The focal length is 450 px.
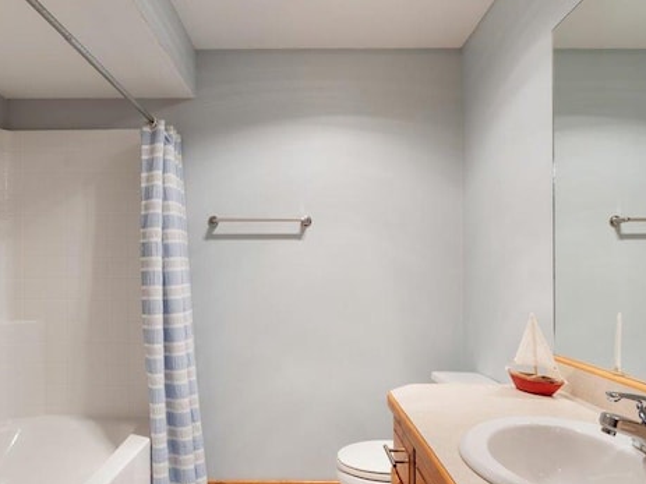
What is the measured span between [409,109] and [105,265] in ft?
6.24

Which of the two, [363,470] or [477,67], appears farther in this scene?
[477,67]

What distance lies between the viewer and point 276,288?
2.42 meters

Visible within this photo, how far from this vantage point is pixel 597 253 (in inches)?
52.2

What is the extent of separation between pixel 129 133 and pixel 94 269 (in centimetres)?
79

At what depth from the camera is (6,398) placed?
7.35ft

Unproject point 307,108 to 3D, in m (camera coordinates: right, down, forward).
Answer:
(-0.09, -0.73, 2.47)

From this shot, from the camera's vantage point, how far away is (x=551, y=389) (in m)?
1.38

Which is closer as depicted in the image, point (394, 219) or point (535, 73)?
point (535, 73)

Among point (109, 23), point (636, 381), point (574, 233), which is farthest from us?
point (109, 23)

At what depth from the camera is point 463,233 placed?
2.48m

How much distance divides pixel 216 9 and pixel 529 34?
1.36 meters

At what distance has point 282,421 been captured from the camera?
2.38 meters

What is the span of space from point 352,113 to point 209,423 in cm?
186

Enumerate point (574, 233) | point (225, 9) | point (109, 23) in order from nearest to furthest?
point (574, 233) < point (109, 23) < point (225, 9)

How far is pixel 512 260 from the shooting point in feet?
6.23

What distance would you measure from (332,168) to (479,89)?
32.3 inches

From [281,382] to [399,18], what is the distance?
1950mm

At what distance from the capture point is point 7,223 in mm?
2422

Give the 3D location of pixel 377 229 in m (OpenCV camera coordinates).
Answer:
(0.30, -0.06, 2.47)

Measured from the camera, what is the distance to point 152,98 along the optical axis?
248 centimetres

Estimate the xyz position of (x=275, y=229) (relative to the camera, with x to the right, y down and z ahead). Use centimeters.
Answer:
(-26, -7, 243)
